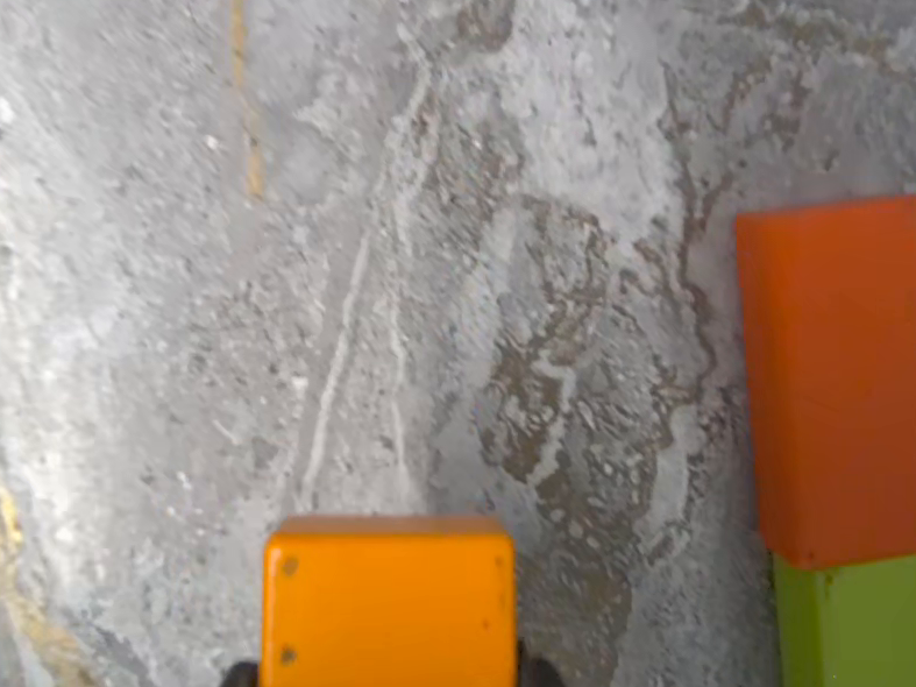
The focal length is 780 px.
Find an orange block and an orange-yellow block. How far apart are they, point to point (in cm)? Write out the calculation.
Orange block: at (837, 266), depth ~ 13.8 cm
Orange-yellow block: at (387, 630), depth ~ 8.3 cm
Offset in the image plane ~ 8.7 cm
Depth offset = 13.8 - 8.3 = 5.5 cm
Total distance = sqrt(offset in the image plane**2 + depth offset**2) = sqrt(8.7**2 + 5.5**2) = 10.3 cm
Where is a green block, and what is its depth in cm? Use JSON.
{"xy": [875, 624], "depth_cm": 14.3}
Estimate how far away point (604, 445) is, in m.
0.152
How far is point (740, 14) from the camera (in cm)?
14.7
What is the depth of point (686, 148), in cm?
14.8
